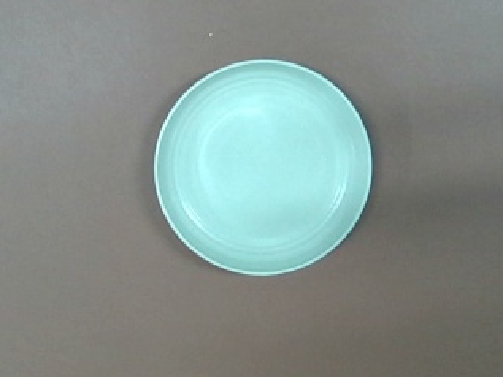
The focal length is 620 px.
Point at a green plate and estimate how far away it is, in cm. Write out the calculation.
Position in the image: (264, 149)
Edge pixels: (154, 167), (370, 167)
Span in the image = 370 - 154 = 216 px
Physical span ≈ 18.3 cm
Depth = focal length × physical span / span in the image = 620 × 18.3 / 216 = 52.5 cm
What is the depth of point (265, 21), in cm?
51.9
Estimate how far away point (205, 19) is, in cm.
52.0
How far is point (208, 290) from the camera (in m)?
0.56
